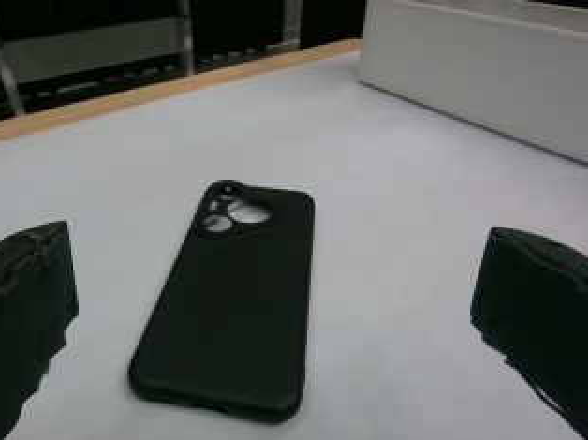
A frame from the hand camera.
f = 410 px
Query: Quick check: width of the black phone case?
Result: I'd put it at 0.07 metres.
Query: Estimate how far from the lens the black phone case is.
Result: Somewhere near 0.18 metres.
